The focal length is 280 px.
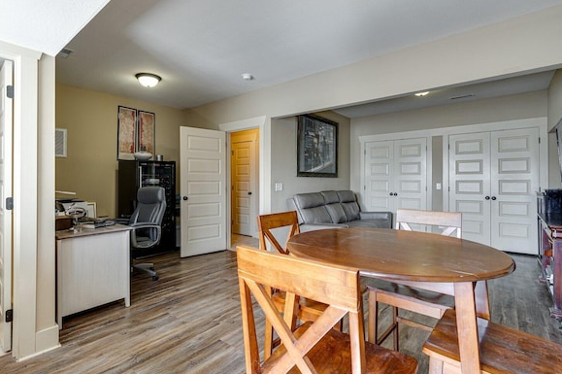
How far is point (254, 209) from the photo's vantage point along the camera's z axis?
5.67 meters

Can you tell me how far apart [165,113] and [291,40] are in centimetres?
331

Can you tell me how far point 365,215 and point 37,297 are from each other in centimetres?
476

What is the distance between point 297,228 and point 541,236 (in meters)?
3.42

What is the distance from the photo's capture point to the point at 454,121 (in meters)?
5.07

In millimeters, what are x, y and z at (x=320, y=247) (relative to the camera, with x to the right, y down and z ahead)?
(219, 336, 1584)

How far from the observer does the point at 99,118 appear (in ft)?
13.8

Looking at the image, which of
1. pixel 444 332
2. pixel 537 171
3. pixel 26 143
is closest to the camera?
pixel 444 332

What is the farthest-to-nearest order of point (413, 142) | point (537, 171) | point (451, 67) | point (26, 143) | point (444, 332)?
1. point (413, 142)
2. point (537, 171)
3. point (451, 67)
4. point (26, 143)
5. point (444, 332)

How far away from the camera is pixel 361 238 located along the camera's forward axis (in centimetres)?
184

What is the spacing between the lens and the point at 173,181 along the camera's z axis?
4.62 metres

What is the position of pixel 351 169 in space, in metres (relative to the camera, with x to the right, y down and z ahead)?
(1.55, -0.39, 6.23)

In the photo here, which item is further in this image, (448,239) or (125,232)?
(125,232)

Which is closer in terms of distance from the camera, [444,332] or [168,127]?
[444,332]

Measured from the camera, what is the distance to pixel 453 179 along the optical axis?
508 cm

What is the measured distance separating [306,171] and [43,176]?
3557mm

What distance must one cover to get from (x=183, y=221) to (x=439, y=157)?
4.60 meters

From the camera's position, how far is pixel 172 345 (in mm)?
1979

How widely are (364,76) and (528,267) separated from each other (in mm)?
3395

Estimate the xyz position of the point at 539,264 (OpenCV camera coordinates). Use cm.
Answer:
(350, 105, 399)

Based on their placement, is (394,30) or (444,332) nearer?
(444,332)

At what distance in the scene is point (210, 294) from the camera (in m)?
2.84

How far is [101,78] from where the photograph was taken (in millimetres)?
3601
